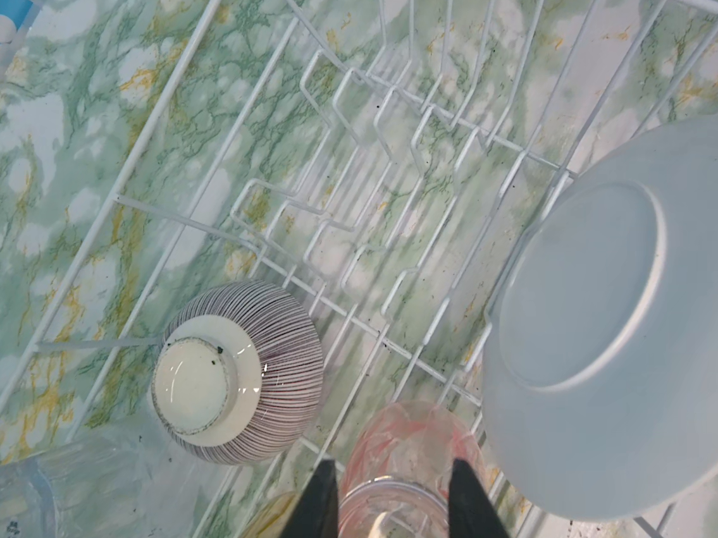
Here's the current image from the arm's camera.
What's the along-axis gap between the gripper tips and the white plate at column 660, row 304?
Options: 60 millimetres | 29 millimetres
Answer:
60 millimetres
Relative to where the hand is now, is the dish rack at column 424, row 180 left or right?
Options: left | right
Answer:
right
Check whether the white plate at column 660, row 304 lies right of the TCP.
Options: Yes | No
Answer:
Yes
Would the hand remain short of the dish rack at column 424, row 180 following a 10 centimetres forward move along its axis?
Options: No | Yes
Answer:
Yes
